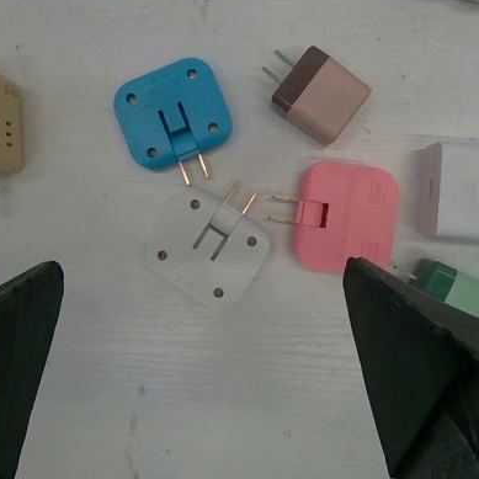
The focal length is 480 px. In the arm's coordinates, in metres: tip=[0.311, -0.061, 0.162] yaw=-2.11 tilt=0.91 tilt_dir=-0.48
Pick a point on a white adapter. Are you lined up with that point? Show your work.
White adapter: at (198, 257)
Spot straight below the gripper: (232, 245)
Gap right in the picture: about -0.020 m
Gap up in the picture: about -0.007 m
Picture right, in the arm's axes = (cos(yaw), sin(yaw)) = (cos(-2.11), sin(-2.11)) = (-0.513, -0.858)
Picture up, in the arm's axes = (-sin(yaw), cos(yaw)) = (0.858, -0.513)
Move = gap right * picture right + gap up * picture up = -0.020 * (-0.513, -0.858) + (-0.007) * (0.858, -0.513) = (0.004, 0.021) m
New position = tip + move = (0.311, -0.061) + (0.004, 0.021) = (0.315, -0.040) m
Length of the move = sqrt(0.004^2 + 0.021^2) = 0.021 m
Lined up (within 0.02 m)? 0.021 >= 0.02, so no
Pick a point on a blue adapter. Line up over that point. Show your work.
Blue adapter: at (170, 116)
Spot straight below the gripper: (232, 245)
Gap right in the picture: about -0.037 m
Gap up in the picture: about 0.076 m
Picture right, in the arm's axes = (cos(yaw), sin(yaw)) = (cos(-2.11), sin(-2.11)) = (-0.513, -0.858)
Picture up, in the arm's axes = (-sin(yaw), cos(yaw)) = (0.858, -0.513)
Move = gap right * picture right + gap up * picture up = -0.037 * (-0.513, -0.858) + 0.076 * (0.858, -0.513) = (0.084, -0.007) m
New position = tip + move = (0.311, -0.061) + (0.084, -0.007) = (0.395, -0.068) m
Length of the move = sqrt(0.084^2 + (-0.007)^2) = 0.084 m
Lined up to begin with (within 0.02 m)? 0.084 >= 0.02, so no
